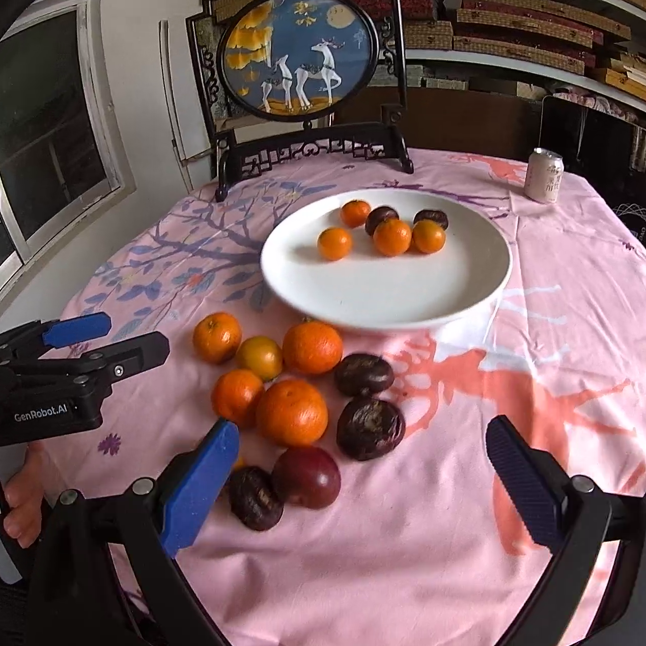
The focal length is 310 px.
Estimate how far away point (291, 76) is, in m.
0.431
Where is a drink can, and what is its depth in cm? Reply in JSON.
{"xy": [545, 175], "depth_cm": 40.9}
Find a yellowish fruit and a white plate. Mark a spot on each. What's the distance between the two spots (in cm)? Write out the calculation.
Yellowish fruit: at (260, 357), depth ≈ 21.8 cm
White plate: at (384, 290), depth ≈ 29.3 cm
Difference in the image plane ≈ 11.0 cm
Depth difference = 29.3 - 21.8 = 7.5 cm
Distance = √(difference in the image plane² + depth difference²) = √(11.0² + 7.5²) = 13.3 cm
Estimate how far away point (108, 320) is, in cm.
18.1
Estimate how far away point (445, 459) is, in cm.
18.6
